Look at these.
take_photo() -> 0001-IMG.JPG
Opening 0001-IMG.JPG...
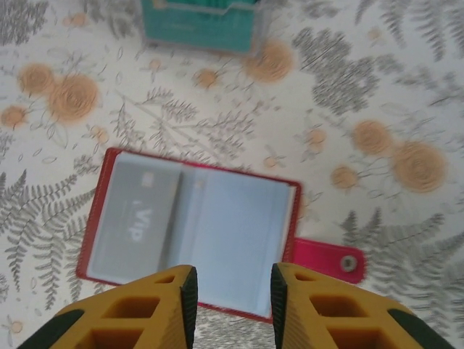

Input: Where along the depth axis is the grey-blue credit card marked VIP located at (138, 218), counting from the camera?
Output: roughly 21.9 centimetres
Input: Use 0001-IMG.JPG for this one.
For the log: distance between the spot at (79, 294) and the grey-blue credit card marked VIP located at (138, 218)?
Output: roughly 7.5 centimetres
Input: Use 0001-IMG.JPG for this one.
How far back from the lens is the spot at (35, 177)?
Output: roughly 24.0 centimetres
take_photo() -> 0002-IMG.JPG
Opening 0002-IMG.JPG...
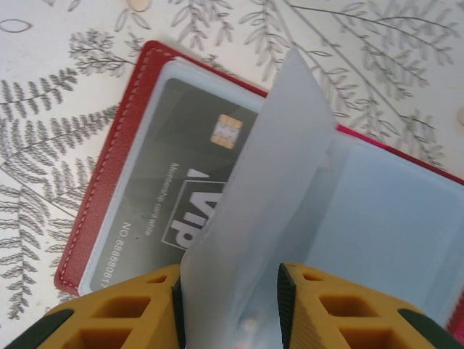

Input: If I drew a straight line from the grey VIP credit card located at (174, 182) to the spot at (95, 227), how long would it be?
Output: roughly 3.7 centimetres
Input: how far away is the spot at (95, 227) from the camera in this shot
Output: roughly 11.2 centimetres
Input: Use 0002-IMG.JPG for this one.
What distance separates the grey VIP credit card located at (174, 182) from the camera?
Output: roughly 10.9 centimetres
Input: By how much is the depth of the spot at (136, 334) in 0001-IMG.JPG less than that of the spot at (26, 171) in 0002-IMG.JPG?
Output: 5.7 centimetres
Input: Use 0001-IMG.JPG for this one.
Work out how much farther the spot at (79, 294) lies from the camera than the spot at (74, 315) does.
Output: roughly 15.8 centimetres
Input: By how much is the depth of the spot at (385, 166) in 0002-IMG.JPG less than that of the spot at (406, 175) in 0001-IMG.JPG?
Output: 10.8 centimetres
